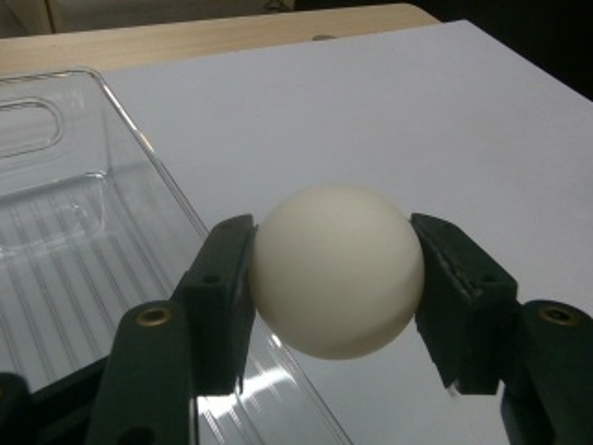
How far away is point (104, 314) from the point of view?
20.3 cm

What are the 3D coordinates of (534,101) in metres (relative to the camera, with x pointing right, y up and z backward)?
(0.284, 0.145, -0.480)

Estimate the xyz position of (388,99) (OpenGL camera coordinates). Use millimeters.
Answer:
(92, 123, -402)

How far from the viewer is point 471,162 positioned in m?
0.368

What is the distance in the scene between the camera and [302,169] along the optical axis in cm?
30.7

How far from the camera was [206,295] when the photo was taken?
7.5cm

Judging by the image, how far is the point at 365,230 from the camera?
69mm

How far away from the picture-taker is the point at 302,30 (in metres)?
0.499

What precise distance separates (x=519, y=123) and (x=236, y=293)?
455 millimetres

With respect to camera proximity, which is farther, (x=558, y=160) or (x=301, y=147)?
(x=558, y=160)

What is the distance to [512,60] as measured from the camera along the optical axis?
1.780 ft

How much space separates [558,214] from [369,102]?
0.195m

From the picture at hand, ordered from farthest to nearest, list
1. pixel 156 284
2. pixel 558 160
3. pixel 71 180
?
pixel 558 160 > pixel 71 180 > pixel 156 284

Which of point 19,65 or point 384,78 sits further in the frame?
point 384,78

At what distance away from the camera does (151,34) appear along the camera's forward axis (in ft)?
1.365

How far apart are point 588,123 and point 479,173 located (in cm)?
22.9

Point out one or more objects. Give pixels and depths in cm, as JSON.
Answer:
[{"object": "bin", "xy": [12, 269], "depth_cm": 20.6}, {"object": "ball", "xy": [338, 271], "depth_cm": 6.8}]

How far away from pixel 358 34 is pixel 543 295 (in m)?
0.400
